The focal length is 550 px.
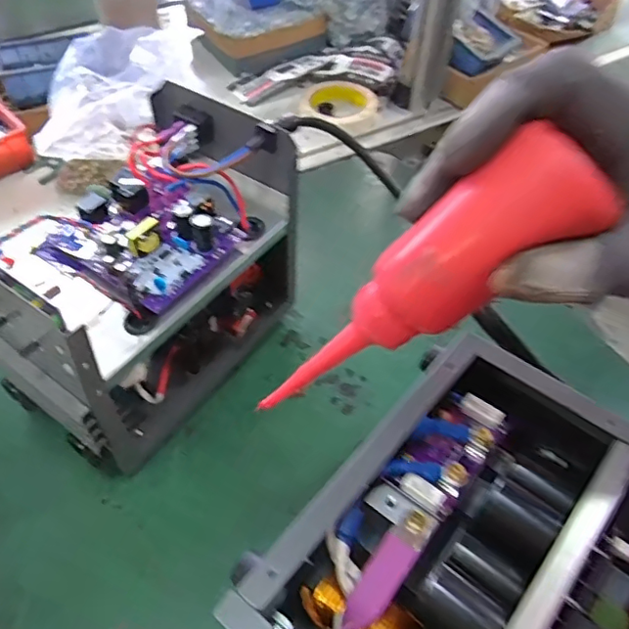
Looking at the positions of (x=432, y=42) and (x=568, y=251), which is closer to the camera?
(x=568, y=251)

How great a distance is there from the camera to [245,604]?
10.09 inches

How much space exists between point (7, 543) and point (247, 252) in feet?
0.964

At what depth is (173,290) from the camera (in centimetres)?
39.2

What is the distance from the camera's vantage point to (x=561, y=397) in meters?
0.338

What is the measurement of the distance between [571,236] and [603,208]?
0.041 ft

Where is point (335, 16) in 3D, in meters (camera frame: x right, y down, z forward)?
(0.029, -0.459, 0.884)

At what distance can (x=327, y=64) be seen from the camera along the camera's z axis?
856mm

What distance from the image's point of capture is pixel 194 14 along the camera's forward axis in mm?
892

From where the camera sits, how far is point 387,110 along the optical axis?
81.2 cm

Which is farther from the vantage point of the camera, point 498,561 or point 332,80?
point 332,80

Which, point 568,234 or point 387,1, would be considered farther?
point 387,1

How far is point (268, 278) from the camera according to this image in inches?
21.44

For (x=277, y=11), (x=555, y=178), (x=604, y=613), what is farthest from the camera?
(x=277, y=11)

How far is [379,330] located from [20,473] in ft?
1.200

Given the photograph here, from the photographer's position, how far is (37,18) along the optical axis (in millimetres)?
1042

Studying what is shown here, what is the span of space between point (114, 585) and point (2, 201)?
499 millimetres

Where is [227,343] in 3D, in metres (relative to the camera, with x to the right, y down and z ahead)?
(-0.085, 0.029, 0.531)

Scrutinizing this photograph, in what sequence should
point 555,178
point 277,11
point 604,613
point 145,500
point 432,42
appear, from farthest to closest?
point 277,11 > point 432,42 > point 145,500 > point 604,613 > point 555,178

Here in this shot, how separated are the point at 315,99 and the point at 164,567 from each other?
2.136ft

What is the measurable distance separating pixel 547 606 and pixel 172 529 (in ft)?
0.883

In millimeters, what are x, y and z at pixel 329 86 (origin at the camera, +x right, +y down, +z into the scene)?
(19, -326, 817)

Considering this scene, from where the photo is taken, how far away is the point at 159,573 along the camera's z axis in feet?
1.314
